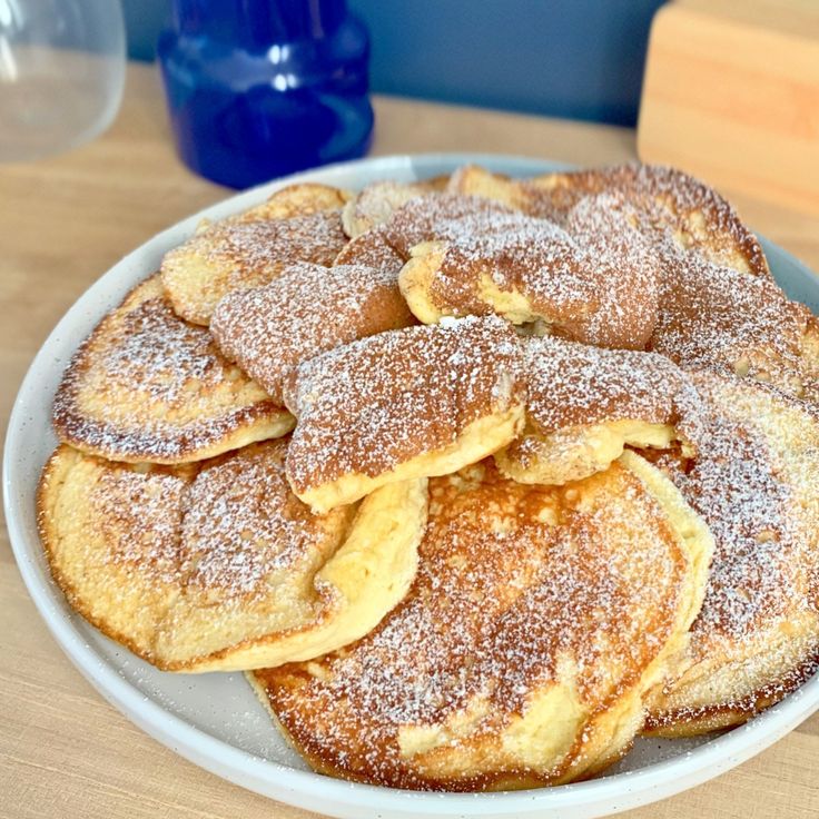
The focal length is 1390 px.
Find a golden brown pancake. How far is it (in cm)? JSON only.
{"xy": [509, 638], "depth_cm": 35.2}
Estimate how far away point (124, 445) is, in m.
0.387
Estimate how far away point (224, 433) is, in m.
0.379
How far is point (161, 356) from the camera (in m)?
0.412
